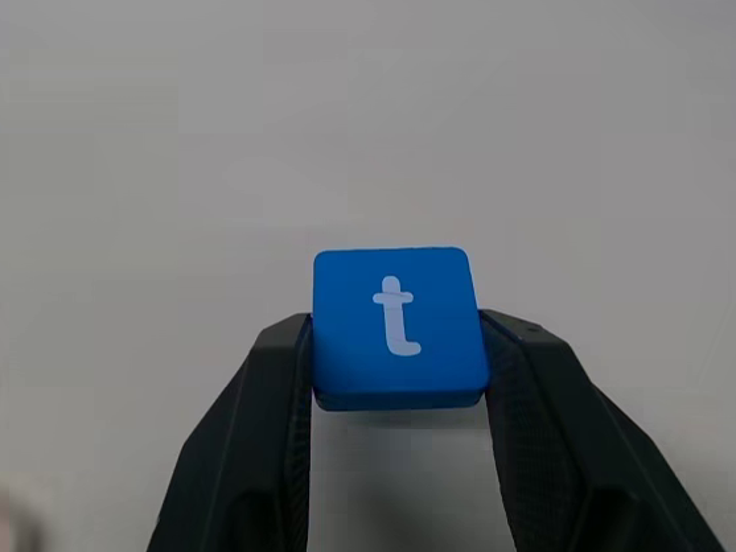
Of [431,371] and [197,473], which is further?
[431,371]

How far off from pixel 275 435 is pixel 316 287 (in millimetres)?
39

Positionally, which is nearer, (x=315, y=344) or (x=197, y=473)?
(x=197, y=473)

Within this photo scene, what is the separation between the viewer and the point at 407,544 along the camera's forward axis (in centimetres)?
8.7

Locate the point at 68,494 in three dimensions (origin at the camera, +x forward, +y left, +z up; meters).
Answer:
(0.104, 0.063, -0.046)

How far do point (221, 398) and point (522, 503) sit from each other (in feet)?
0.148

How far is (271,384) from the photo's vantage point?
0.070 meters

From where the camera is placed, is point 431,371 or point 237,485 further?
point 431,371

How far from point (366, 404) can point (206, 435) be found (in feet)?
0.110

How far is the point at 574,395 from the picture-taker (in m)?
0.069

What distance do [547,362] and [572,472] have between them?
0.66 inches

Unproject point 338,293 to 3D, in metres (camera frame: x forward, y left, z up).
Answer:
(0.097, 0.006, -0.003)

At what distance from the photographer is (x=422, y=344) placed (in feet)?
0.302

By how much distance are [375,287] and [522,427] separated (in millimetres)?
37

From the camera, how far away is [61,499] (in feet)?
0.339

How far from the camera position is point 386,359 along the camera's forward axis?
91 millimetres

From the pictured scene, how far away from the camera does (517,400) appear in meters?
0.077

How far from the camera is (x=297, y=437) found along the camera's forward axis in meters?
0.067

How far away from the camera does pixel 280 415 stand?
65 mm

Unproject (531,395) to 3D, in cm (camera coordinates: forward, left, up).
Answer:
(7.1, -2.2, -1.6)
